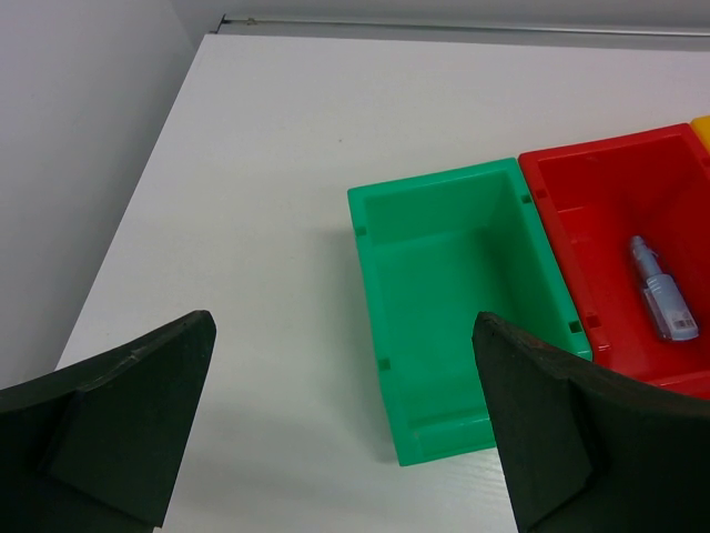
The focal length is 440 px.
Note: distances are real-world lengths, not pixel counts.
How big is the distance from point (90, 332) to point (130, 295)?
0.045 meters

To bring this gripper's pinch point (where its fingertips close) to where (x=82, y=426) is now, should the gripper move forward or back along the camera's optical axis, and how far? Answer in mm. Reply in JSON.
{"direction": "back", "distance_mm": 69}

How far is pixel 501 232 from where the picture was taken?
1.068 ft

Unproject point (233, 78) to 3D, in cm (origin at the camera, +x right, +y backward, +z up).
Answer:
(-13.8, -47.7, 21.5)

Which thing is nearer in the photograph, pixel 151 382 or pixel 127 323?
pixel 151 382

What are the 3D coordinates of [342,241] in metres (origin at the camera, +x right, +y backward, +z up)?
(-0.014, -0.374, 0.027)

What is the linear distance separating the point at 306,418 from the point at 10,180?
1.131 ft

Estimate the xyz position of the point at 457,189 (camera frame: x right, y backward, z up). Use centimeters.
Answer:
(7.0, -30.3, 5.8)

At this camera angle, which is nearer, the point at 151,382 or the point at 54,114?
the point at 151,382

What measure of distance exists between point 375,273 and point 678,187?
0.222m

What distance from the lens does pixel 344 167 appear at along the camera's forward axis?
0.407m

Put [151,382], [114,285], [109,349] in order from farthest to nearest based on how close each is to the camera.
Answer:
[114,285]
[109,349]
[151,382]

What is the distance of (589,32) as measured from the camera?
467 mm

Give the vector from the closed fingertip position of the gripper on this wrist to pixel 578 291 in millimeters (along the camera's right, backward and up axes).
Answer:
(134, -102, 5)

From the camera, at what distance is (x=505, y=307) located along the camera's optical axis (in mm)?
332

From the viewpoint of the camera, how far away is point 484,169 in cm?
29.4

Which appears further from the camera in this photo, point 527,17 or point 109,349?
point 527,17

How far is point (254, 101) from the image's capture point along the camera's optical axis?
457 millimetres

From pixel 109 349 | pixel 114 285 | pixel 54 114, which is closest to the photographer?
pixel 109 349

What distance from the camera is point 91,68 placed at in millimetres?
453

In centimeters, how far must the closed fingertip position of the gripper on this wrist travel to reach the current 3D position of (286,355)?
20.2

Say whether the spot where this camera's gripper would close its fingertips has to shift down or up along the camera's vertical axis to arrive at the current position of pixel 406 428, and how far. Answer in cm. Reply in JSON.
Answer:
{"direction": "down", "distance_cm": 7.6}

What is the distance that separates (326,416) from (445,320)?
11.5cm

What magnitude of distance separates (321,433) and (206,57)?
435 millimetres

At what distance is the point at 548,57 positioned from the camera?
43.2cm

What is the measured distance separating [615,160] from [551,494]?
11.11 inches

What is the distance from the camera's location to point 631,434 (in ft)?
0.207
